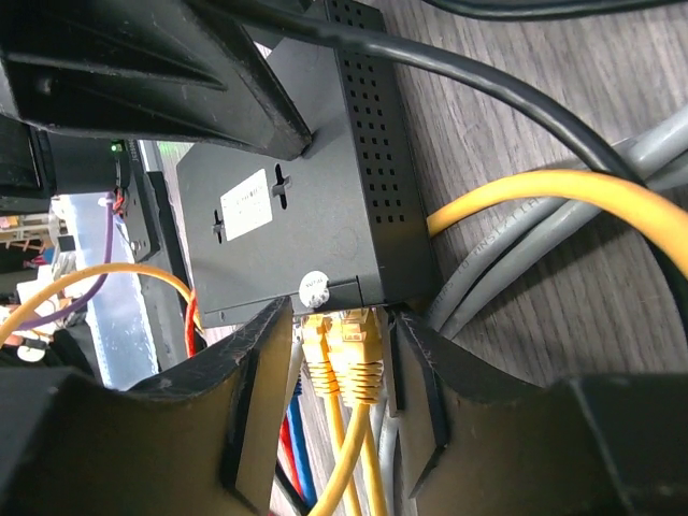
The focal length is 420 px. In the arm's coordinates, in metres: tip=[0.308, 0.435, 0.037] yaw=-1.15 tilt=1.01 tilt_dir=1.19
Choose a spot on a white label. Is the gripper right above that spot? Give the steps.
White label: pixel (247, 210)
Going straight down, the gripper lands at: (337, 308)
Offset right in the image ≈ -0.054 m
Offset up in the image ≈ 0.031 m
Image right, in the arm's axes = (cos(yaw), sin(yaw)) = (cos(-1.15), sin(-1.15)) = (0.408, -0.913)
Image up, in the arm's axes = (-sin(yaw), cos(yaw)) = (0.913, 0.408)
Move = offset right * image right + offset up * image up = -0.054 * (0.408, -0.913) + 0.031 * (0.913, 0.408) = (0.006, 0.062) m
Target = tip + move = (0.308, 0.435) + (0.006, 0.062) = (0.314, 0.497) m
Distance to move = sqrt(0.006^2 + 0.062^2) = 0.062 m
Lined up (within 0.02 m)? 0.062 >= 0.02, so no
